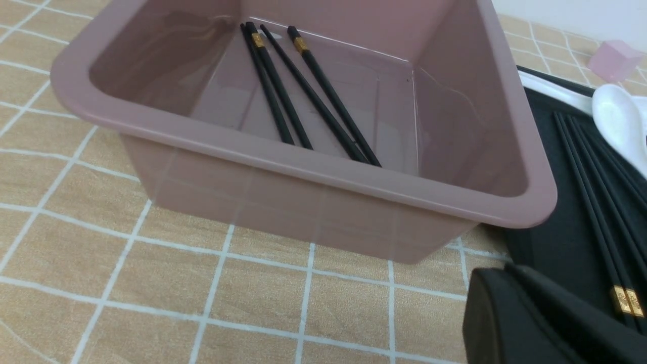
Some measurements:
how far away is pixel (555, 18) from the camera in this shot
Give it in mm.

591

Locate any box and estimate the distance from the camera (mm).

(323, 161), 188 millimeters

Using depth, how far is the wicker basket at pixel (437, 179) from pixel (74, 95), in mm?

no wicker basket in view

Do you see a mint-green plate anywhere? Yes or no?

no

